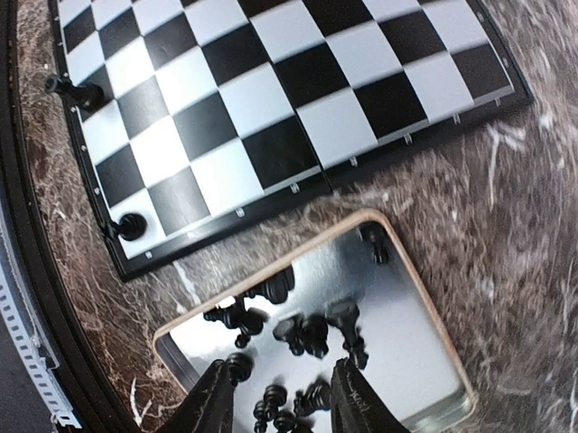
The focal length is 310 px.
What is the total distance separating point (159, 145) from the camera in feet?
0.54

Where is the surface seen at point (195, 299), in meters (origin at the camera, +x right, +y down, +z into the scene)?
(-0.055, 0.053, 0.190)

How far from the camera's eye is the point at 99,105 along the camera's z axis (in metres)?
0.17

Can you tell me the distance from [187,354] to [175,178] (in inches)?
4.75

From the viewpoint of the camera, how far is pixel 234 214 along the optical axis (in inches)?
6.45

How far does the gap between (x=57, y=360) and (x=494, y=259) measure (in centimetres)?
36.3

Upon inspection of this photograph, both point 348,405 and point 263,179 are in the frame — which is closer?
point 348,405

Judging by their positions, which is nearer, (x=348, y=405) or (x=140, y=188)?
(x=348, y=405)

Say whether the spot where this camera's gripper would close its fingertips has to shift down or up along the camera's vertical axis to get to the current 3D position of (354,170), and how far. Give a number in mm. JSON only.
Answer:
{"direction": "up", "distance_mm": 76}

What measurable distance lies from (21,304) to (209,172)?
0.24 metres

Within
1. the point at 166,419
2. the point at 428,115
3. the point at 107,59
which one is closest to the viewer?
the point at 428,115

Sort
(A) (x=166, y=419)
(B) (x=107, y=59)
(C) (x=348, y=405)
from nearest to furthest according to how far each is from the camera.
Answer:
(C) (x=348, y=405) → (B) (x=107, y=59) → (A) (x=166, y=419)

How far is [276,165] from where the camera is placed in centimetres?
15.8

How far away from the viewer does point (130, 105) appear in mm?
166

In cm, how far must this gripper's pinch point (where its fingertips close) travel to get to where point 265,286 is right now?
7.3

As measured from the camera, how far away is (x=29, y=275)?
212mm

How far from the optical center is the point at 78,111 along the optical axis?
17.2 centimetres

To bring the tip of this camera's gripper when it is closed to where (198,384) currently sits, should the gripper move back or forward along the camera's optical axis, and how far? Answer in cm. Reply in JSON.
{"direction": "back", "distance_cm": 1.8}

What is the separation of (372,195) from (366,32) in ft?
0.30

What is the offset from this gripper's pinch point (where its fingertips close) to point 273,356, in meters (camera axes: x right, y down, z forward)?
(-0.005, 0.038, 0.093)

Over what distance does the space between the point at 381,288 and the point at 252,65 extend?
14.7cm

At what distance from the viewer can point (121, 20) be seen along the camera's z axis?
6.37 inches

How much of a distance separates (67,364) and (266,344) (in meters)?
0.20

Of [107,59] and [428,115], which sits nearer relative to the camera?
[428,115]

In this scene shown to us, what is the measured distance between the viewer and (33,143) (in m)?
0.20

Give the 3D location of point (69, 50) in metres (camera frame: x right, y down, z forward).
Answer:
(-0.156, -0.124, 0.169)

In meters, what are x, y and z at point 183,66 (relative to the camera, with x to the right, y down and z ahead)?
(-0.056, -0.088, 0.159)
